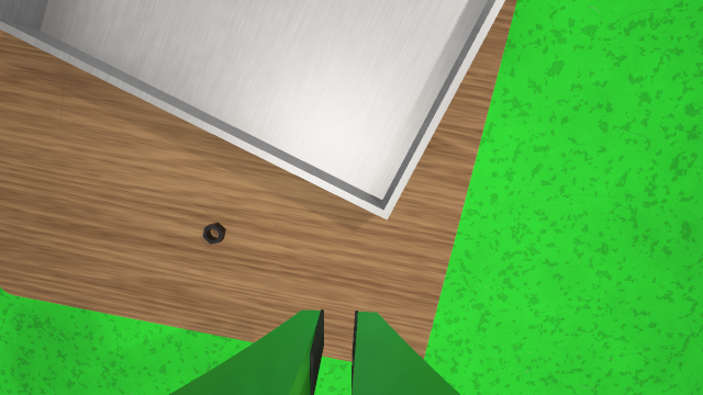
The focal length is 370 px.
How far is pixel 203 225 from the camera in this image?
265 millimetres

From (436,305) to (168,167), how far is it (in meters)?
0.21

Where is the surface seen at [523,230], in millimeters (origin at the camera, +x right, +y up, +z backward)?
(117, -23, -255)

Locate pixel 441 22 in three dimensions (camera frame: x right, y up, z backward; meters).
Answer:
(0.054, 0.106, -0.227)

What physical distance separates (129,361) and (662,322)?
0.40 meters

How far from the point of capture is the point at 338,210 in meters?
0.26

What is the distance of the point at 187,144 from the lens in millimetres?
254

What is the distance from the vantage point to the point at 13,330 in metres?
0.29

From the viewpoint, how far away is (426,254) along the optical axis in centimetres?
26.1

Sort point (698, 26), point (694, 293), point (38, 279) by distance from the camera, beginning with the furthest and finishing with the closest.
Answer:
point (38, 279)
point (694, 293)
point (698, 26)

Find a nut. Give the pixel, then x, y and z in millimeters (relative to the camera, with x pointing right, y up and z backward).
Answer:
(210, 236), at (-99, -27, -263)

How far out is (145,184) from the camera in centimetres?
26.1

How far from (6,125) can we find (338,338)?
0.905 ft

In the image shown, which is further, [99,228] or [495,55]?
[99,228]

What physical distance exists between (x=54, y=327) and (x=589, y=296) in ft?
1.30

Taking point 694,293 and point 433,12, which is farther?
point 694,293

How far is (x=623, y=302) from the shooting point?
26.2 centimetres

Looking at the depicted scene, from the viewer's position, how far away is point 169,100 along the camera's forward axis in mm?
228
